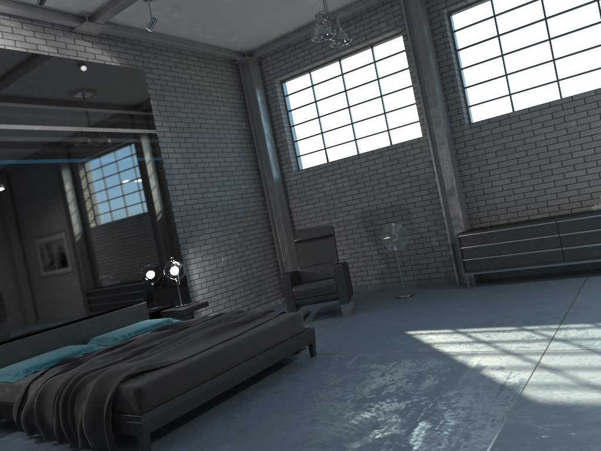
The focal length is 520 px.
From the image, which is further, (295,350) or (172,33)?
(172,33)

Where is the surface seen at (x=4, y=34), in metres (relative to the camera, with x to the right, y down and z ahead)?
(-3.06, -1.98, 5.40)

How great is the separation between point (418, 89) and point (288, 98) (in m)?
2.46

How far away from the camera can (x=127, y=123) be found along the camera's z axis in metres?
6.29

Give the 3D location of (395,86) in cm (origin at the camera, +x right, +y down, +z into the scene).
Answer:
(134, -197, 737)

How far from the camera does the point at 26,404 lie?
3778 mm

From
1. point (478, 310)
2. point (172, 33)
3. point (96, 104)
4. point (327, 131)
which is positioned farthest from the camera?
point (327, 131)

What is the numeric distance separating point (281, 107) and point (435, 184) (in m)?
2.82

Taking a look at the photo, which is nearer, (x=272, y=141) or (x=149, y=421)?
(x=149, y=421)

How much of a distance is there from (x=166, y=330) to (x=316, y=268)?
252 centimetres

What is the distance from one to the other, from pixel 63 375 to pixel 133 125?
3431 millimetres

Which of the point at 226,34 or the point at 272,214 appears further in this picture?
the point at 272,214

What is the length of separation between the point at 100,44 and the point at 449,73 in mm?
4389

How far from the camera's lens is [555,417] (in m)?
2.61

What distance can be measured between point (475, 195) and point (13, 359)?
549 centimetres

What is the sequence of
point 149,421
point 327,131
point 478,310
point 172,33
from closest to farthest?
point 149,421 → point 478,310 → point 172,33 → point 327,131

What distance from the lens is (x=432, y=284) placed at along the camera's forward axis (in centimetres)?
718

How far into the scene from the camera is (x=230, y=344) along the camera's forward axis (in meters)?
3.92

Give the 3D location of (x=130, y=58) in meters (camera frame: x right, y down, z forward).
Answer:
(-2.18, -2.14, 6.67)

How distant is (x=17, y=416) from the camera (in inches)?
155

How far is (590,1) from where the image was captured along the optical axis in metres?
5.91

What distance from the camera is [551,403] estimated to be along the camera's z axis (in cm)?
278

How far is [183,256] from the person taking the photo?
22.5 ft
